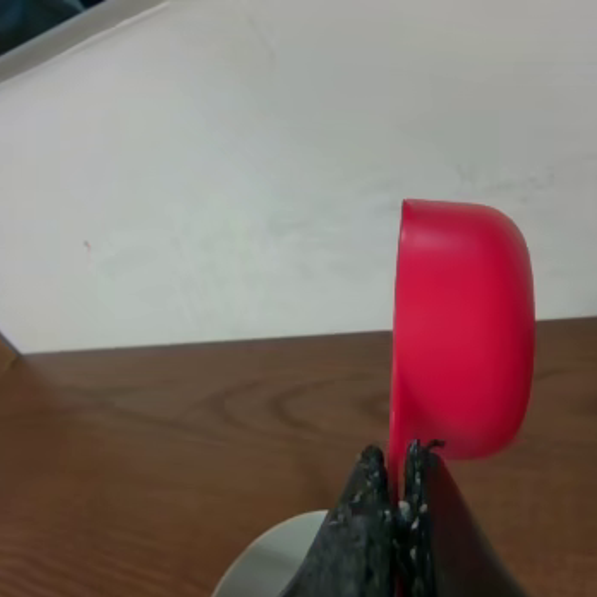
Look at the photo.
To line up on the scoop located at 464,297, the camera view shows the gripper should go up.
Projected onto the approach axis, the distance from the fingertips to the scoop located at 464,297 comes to two centimetres.
